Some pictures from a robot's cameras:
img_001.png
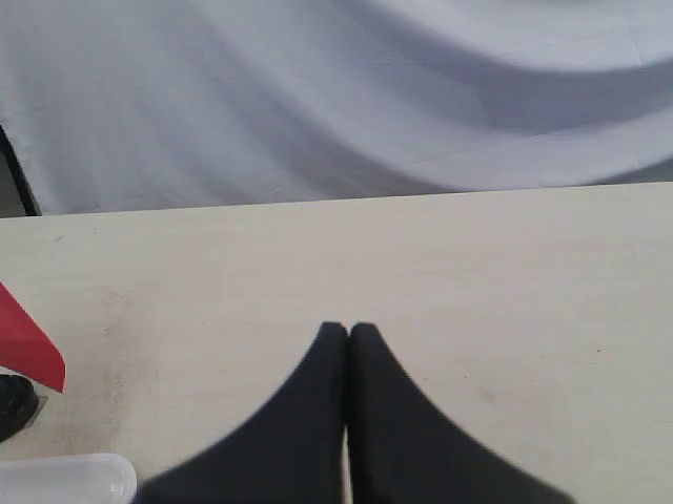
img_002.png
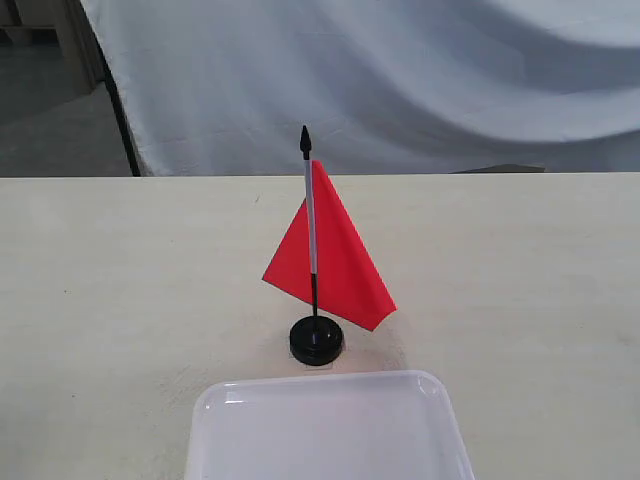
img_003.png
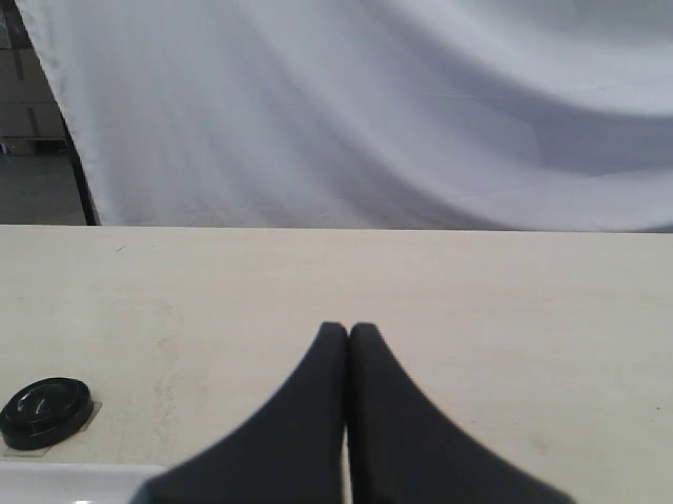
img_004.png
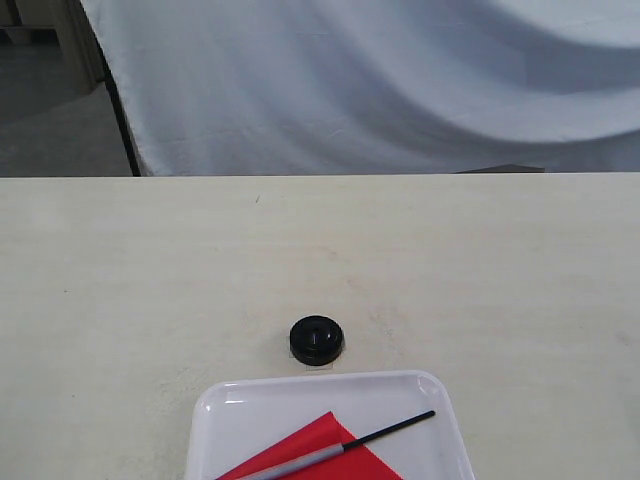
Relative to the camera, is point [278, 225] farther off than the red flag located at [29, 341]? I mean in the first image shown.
yes
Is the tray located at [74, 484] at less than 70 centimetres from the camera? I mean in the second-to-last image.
yes
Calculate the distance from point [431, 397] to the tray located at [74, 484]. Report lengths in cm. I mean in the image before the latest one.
About 26.4 centimetres, straight-line.
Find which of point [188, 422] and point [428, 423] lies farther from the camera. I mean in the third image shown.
Point [188, 422], I'd say.
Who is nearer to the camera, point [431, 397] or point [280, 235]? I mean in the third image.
Should be point [431, 397].
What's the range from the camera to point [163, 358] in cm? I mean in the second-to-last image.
Point [163, 358] sits about 47.3 centimetres away.
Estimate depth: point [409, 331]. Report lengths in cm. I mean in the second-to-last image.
Approximately 49.8 centimetres.
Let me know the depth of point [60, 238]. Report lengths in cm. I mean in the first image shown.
Its depth is about 65.2 centimetres.
